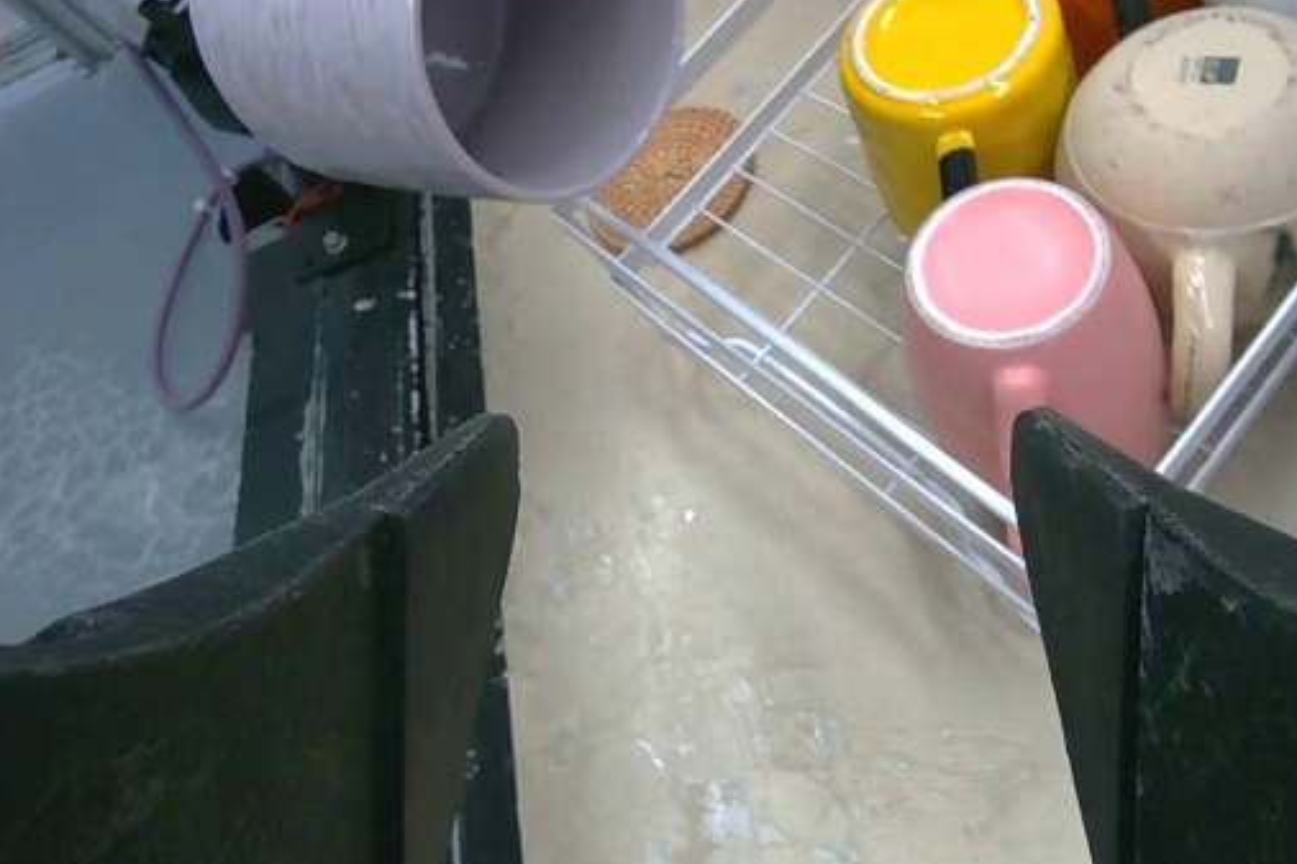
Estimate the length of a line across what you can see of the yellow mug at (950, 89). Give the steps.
True size ~ 8.1 cm
Endpoints: (854, 122), (1070, 50)
Apparent size = sqrt((1070 - 854)**2 + (122 - 50)**2) = 228 px
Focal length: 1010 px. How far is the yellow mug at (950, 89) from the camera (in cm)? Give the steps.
Distance = focal length * true size / apparent size = 1010 * 8.1 / 228 = 35.9 cm
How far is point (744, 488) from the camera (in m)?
0.448
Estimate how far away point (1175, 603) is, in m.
0.089
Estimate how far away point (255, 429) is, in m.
0.561
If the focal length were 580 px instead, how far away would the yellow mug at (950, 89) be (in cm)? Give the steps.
Distance = focal length * true size / apparent size = 580 * 8.1 / 228 = 20.6 cm
